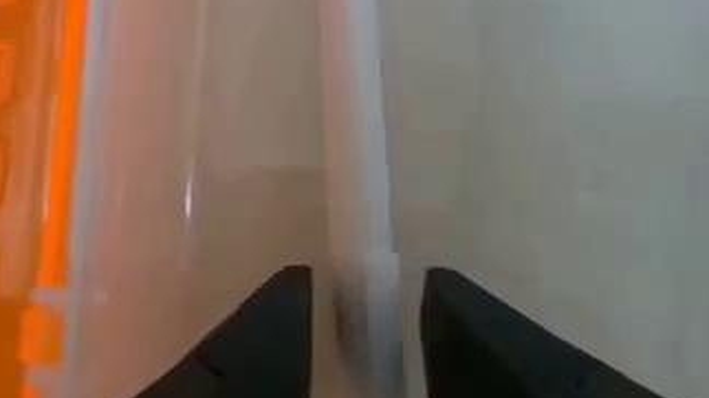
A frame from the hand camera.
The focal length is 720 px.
The camera's distance to the thin white stick at <362, 317> comes out to 11.5 cm.
Depth-wise, of the spot at pixel <443, 363> and the spot at pixel <600, 29>, the nearer is the spot at pixel <443, 363>.
The straight-line distance between the spot at pixel <443, 363> and the spot at pixel <12, 253> is 7.1 cm.
The spot at pixel <245, 80> and the thin white stick at <362, 317> are 4.3 cm apart.
As far as I can tell, the spot at pixel <12, 253> is 11.2 cm from the camera.
